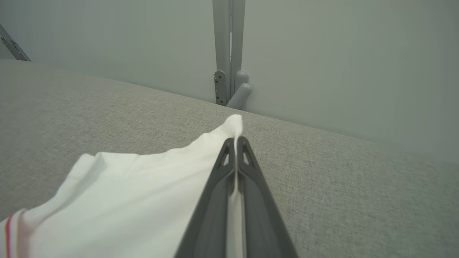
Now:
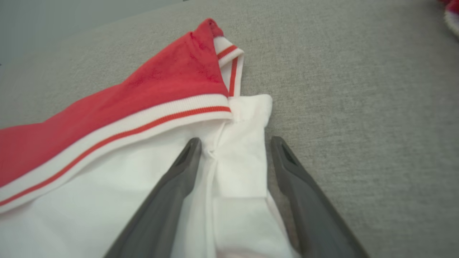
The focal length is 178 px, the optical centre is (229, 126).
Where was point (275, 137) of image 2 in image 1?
moved
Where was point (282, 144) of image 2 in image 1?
on the gripper
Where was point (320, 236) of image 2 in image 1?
on the gripper
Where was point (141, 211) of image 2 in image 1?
on the gripper
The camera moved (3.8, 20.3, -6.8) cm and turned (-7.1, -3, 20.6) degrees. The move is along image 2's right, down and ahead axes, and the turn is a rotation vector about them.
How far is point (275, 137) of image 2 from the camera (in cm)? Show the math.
Same point in image 1: it moved, so can't triangulate
Estimated depth ≈ 9.6 cm
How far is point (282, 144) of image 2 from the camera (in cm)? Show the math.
Same point in image 1: it moves with the camera, so can't triangulate
Estimated depth ≈ 9.2 cm
